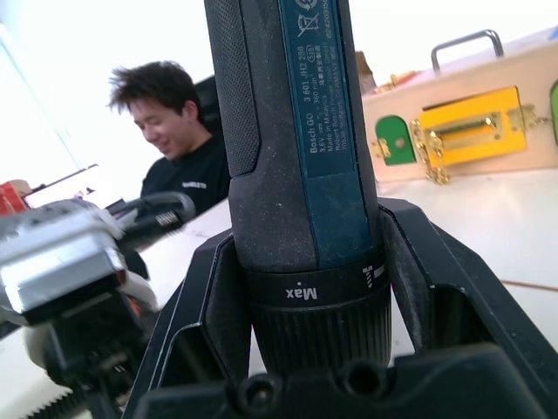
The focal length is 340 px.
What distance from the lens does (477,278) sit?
0.061 metres

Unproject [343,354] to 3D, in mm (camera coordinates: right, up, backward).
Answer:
(15, -35, -79)

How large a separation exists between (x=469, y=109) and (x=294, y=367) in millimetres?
386

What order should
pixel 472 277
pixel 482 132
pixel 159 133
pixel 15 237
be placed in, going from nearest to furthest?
1. pixel 472 277
2. pixel 15 237
3. pixel 482 132
4. pixel 159 133

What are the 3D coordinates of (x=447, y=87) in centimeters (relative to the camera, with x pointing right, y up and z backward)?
(19.0, 13.3, -38.3)

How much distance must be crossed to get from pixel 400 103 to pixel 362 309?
0.399 m

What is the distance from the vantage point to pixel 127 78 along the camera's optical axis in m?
0.863

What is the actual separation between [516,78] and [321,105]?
369mm

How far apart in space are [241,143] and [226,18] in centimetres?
2.7

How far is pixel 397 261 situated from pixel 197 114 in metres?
0.936

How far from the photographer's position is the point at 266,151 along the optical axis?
0.240 feet

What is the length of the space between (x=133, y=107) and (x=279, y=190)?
36.32 inches

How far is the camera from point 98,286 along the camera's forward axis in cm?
12.9

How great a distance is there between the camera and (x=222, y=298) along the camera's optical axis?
0.231 feet

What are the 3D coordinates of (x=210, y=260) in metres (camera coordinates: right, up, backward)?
(-0.015, -0.012, -0.075)

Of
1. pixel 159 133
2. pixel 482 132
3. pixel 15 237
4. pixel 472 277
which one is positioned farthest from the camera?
pixel 159 133

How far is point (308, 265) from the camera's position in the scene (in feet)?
0.241

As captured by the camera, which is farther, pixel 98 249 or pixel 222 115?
pixel 98 249

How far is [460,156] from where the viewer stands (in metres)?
0.397

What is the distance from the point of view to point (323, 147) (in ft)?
0.237

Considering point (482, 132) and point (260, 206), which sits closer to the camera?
point (260, 206)

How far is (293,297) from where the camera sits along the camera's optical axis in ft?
0.248

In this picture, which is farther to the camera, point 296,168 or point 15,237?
point 15,237
